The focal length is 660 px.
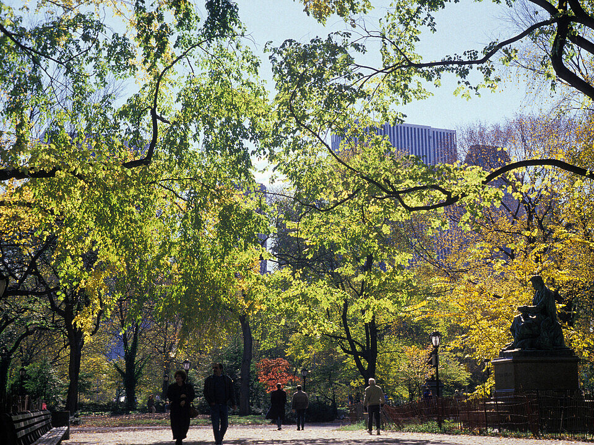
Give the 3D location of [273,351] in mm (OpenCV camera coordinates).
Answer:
(-1912, 10417, 52858)

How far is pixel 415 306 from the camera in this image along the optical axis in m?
22.9

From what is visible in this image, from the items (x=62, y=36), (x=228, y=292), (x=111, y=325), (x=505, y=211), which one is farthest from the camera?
(x=111, y=325)

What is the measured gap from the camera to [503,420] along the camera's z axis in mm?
16856

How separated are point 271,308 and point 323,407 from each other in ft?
36.3

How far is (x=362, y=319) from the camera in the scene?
30.4 metres

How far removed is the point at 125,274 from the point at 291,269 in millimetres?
10054

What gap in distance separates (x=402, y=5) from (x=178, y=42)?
17.4ft

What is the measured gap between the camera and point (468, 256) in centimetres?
2872

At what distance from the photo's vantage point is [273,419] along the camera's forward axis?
31211 millimetres

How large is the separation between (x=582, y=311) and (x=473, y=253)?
28.5ft

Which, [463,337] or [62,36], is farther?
[463,337]

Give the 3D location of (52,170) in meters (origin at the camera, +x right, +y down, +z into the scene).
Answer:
(-5.00, -1.06, 13.46)

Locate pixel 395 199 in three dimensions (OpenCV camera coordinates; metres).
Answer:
(2.46, -0.58, 16.50)

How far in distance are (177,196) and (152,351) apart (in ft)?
133

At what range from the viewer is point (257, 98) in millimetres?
18695

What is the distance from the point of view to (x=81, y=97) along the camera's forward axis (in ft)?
48.7

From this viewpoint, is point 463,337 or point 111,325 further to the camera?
point 111,325

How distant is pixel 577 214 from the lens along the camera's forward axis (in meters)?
20.7

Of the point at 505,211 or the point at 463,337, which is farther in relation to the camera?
the point at 505,211

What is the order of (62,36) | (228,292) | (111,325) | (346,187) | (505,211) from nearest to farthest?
(62,36) → (346,187) → (228,292) → (505,211) → (111,325)

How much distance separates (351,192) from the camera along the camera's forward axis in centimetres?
1655

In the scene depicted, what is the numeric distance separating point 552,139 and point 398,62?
52.5 ft
